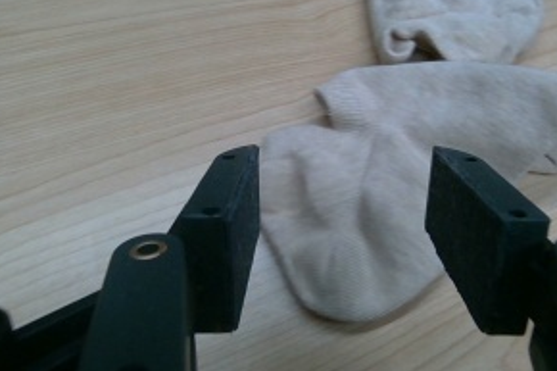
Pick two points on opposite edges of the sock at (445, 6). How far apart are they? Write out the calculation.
Real size ≈ 8.4 cm
Edge pixels: (367, 6), (540, 6)
Size in the image = 540 - 367 = 173 px
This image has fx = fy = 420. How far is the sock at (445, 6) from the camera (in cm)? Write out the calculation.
Distance from the camera = focal length · real size / size in the image = 420 · 8.4 / 173 = 20.4 cm
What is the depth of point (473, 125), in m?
0.162
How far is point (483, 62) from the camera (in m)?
0.167
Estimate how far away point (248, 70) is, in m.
0.201
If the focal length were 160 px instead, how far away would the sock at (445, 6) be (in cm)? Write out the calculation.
Distance from the camera = focal length · real size / size in the image = 160 · 8.4 / 173 = 7.8 cm
